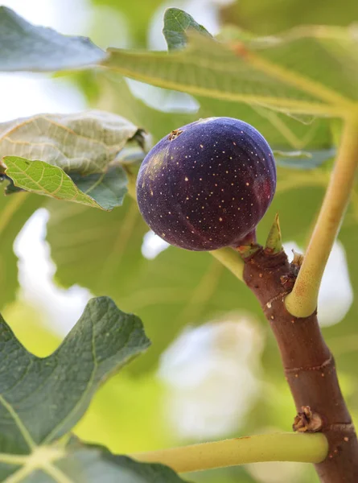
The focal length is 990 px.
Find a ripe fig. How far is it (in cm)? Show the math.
Location: (207, 183)
Endpoints: (148, 224), (267, 143)
Size in the image = √((267 − 148)² + (224 − 143)²) = 144 px
True size ≈ 4.6 cm
Depth = focal length × true size / size in the image = 990 × 4.6 / 144 = 31.6 cm
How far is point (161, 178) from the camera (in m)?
0.316
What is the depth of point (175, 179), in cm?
31.3
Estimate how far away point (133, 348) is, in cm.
32.1
